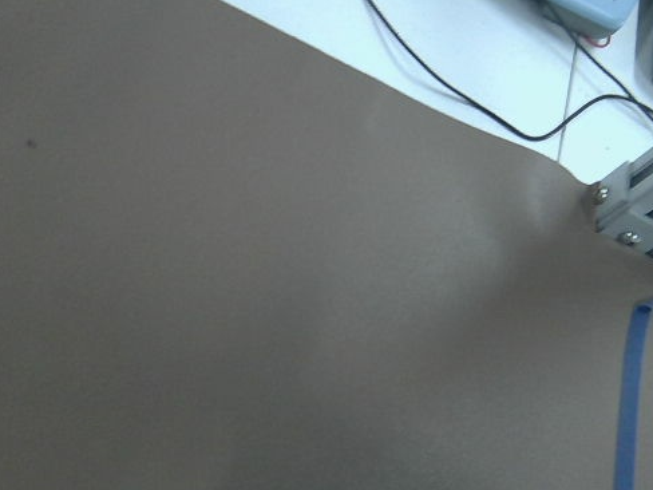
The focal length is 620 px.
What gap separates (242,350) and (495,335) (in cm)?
11.0

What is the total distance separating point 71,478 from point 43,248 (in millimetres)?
81

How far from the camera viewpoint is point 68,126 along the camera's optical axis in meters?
0.249

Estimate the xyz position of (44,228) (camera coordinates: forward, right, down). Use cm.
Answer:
(22.7, -10.2, -0.6)

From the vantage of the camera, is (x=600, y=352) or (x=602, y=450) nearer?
(x=602, y=450)

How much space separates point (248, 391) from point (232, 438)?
0.057ft

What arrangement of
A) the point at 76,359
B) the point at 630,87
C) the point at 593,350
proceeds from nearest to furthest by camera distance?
the point at 76,359, the point at 593,350, the point at 630,87

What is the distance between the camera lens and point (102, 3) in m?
0.282

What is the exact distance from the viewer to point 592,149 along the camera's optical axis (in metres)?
0.504

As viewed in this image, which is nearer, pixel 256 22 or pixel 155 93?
pixel 155 93

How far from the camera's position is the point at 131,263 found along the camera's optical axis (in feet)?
0.757

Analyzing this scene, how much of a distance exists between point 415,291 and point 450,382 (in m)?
0.040

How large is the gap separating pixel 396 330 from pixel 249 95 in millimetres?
124

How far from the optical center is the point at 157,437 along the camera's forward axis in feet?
0.675

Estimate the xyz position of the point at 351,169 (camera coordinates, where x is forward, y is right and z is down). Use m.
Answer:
(0.283, 0.011, -0.034)

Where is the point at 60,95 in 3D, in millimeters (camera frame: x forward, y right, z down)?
(254, -107, -60)

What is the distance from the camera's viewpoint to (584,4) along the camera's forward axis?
0.541 m

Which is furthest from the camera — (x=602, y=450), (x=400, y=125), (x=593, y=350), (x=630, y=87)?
(x=630, y=87)

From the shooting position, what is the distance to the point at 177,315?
22.7 centimetres

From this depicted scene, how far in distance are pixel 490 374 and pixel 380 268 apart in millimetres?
63

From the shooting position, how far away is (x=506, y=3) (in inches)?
21.92

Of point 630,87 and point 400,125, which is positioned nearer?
point 400,125

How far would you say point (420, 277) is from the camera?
0.879 feet
